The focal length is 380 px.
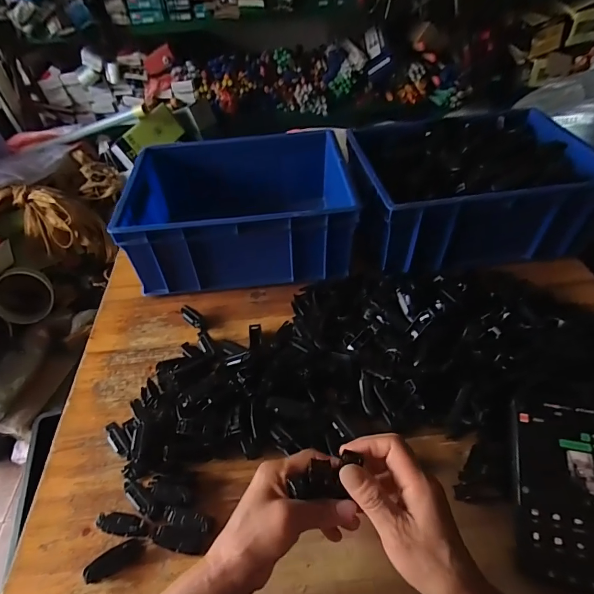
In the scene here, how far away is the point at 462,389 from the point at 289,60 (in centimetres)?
165.7

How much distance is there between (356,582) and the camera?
0.316 m

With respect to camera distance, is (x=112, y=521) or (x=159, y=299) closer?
(x=112, y=521)

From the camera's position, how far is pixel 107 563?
315 millimetres

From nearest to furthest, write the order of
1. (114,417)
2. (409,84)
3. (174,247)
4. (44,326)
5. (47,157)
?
(114,417) < (174,247) < (44,326) < (47,157) < (409,84)

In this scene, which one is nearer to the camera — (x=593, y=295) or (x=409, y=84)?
(x=593, y=295)

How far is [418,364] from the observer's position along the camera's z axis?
1.474 feet

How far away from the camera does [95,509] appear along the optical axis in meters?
0.357

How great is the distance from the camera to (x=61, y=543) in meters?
0.343

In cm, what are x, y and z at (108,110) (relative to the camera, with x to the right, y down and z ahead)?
(-85.8, -83.0, 176.7)

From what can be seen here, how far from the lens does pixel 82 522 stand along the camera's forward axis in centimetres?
35.1

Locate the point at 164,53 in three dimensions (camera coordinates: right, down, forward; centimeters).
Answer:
(-53.5, -96.1, 159.9)

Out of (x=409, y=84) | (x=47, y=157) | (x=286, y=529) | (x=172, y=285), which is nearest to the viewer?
(x=286, y=529)

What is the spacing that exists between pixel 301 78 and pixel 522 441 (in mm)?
1681

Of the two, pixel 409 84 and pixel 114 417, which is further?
pixel 409 84

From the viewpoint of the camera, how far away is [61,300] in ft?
4.274

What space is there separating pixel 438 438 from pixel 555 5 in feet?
6.158

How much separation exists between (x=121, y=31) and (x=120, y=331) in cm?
151.6

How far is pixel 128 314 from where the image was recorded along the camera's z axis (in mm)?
568

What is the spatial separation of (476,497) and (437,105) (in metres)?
1.707

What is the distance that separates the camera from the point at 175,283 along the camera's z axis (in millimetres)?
579

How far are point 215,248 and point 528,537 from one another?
47.5 centimetres

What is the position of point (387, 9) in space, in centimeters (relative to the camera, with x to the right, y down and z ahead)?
(32.3, -102.8, 149.5)
